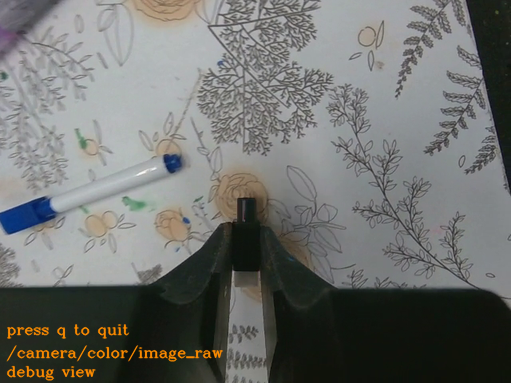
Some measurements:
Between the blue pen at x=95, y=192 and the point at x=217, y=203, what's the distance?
About 6.3 centimetres, straight-line.

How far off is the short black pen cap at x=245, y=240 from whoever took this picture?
Close to 14.1 centimetres.

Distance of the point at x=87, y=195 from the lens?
16.0 centimetres or so.

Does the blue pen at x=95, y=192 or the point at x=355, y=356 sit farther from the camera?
The blue pen at x=95, y=192 sits farther back.

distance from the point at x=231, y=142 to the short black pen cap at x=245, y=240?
It's about 4.6 centimetres.

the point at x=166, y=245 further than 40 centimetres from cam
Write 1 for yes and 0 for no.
0

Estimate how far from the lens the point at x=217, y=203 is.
The depth is 15.7 centimetres.

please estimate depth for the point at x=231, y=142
Approximately 14.8 centimetres.

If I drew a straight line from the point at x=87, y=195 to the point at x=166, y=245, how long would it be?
About 4.8 centimetres, straight-line.

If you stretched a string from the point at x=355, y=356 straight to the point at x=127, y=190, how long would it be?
I'd say 15.3 centimetres.

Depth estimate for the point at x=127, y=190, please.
The point at x=127, y=190 sits about 16.2 centimetres away.

